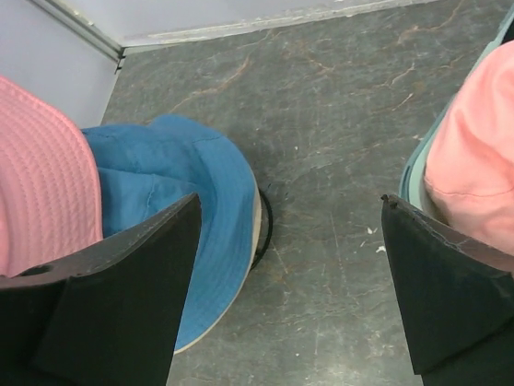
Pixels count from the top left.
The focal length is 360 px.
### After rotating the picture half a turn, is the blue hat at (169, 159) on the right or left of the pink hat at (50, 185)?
left

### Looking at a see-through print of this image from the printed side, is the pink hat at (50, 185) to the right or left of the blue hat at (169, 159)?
left

